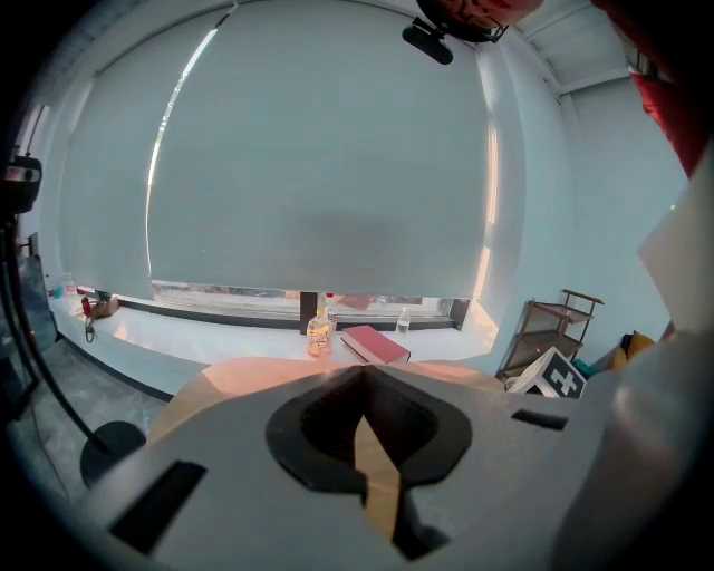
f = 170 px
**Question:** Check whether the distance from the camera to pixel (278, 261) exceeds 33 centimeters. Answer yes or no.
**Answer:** yes

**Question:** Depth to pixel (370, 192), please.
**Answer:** about 62.5 centimeters

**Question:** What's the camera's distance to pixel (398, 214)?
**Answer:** about 67.0 centimeters

